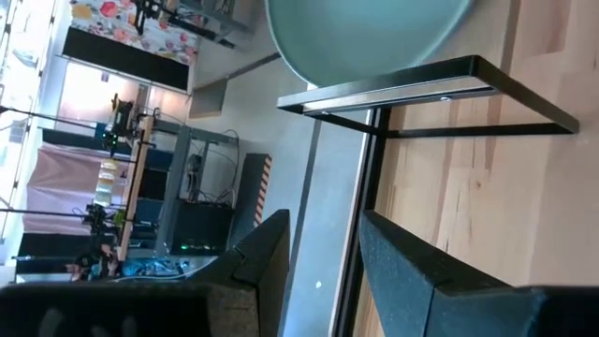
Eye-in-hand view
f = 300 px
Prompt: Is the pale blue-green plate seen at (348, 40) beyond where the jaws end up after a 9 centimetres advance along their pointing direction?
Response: yes

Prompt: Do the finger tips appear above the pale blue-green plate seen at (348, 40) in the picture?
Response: no

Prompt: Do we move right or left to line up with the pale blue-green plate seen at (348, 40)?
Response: right

